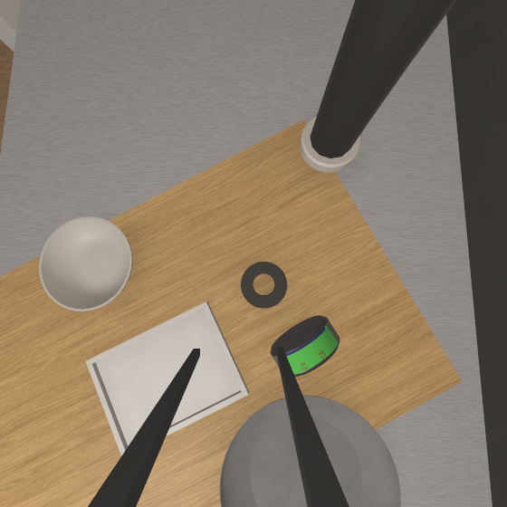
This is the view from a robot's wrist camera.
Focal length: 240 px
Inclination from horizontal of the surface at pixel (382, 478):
31°
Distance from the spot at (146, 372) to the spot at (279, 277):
236 mm
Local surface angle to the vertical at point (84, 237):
52°
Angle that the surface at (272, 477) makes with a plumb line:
90°
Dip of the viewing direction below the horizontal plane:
83°
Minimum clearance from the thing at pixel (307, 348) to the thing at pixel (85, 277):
215 mm
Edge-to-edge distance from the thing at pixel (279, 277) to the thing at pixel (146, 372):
53 mm
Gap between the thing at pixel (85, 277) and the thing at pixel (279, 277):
153 mm
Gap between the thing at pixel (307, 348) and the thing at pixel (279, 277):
40 mm
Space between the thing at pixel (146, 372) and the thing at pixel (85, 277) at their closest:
61 mm
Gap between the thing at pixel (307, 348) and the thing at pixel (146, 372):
60 mm
